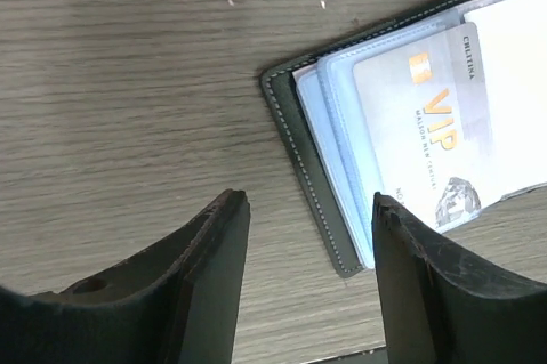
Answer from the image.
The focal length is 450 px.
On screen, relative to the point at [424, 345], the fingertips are higher.
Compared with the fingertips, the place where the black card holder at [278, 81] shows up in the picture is higher.
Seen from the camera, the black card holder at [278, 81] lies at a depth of 17.2 centimeters.
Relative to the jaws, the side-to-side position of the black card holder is 1.2 centimeters left.
